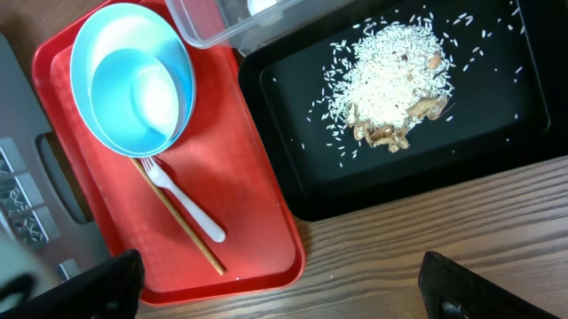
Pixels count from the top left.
- the pale blue bowl located at (125, 26) distance (gripper tips): 36.5 cm
- axial distance tip to the white fork located at (158, 176): 26.8 cm
- the white fork located at (158, 176) sideways correction: Left by 16.7 cm
